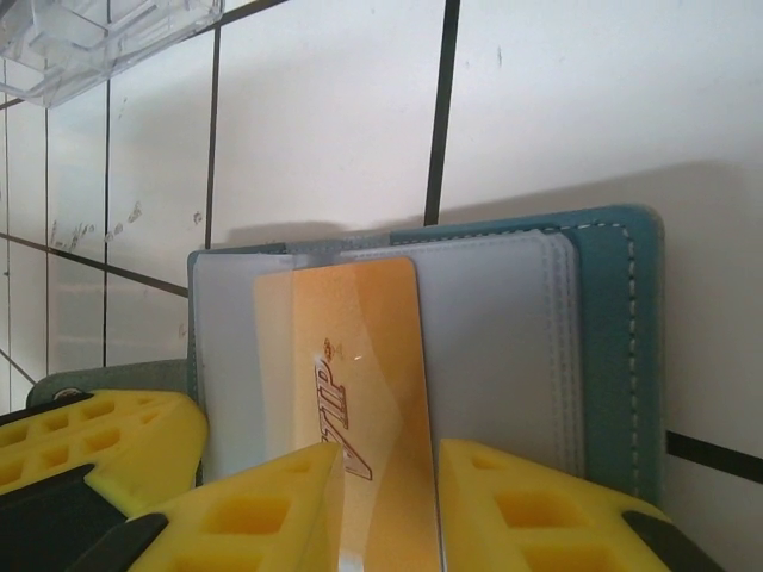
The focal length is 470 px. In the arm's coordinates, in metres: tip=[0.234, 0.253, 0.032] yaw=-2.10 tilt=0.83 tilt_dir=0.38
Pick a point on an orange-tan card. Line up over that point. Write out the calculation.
Orange-tan card: pixel (355, 393)
Spot straight below the gripper: (417, 453)
Gap right in the image ≈ -0.016 m
Gap up in the image ≈ 0.011 m
Image right, in the arm's axes = (cos(yaw), sin(yaw)) = (cos(-2.10), sin(-2.10)) = (-0.505, -0.863)
Image up, in the arm's axes = (-sin(yaw), cos(yaw)) = (0.863, -0.505)
Move = gap right × image right + gap up × image up = -0.016 × (-0.505, -0.863) + 0.011 × (0.863, -0.505) = (0.018, 0.008) m
Goal = tip + move = (0.234, 0.253) + (0.018, 0.008) = (0.252, 0.261) m
Distance to move = √(0.018² + 0.008²) = 0.01970 m
Lined up before moving (within 0.02 m)? 0.01970 < 0.02, so yes
